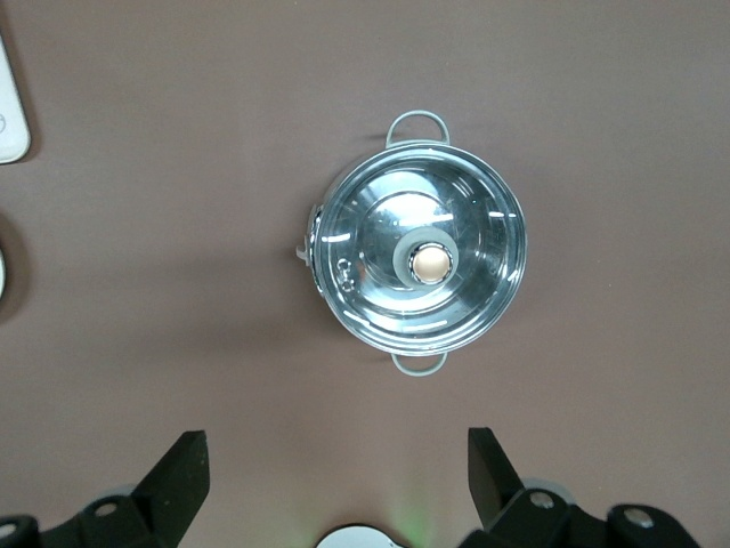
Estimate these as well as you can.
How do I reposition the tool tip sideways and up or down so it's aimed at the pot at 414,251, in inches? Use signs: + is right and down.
+2.4, -2.0
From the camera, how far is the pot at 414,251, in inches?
17.6
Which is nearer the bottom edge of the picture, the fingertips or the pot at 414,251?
the fingertips
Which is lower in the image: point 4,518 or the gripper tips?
point 4,518
